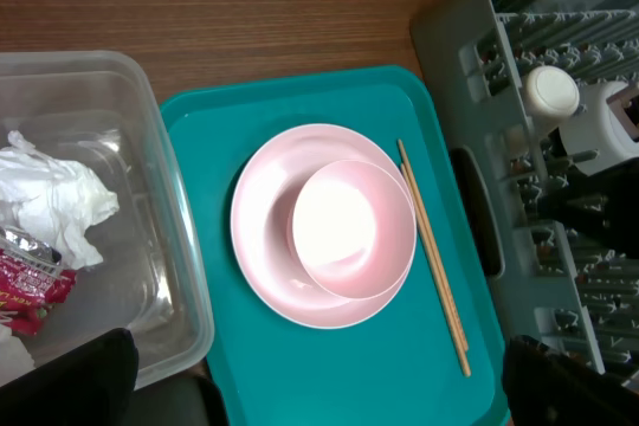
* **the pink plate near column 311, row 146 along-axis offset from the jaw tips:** 0.282 m
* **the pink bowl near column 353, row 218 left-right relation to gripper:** Right
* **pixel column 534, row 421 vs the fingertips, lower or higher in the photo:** Lower
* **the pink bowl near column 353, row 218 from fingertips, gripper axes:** Right by 0.031 m, then down by 0.097 m, then forward by 0.265 m
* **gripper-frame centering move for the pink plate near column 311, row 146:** Left by 0.009 m, then down by 0.030 m
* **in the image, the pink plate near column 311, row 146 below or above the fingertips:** Above
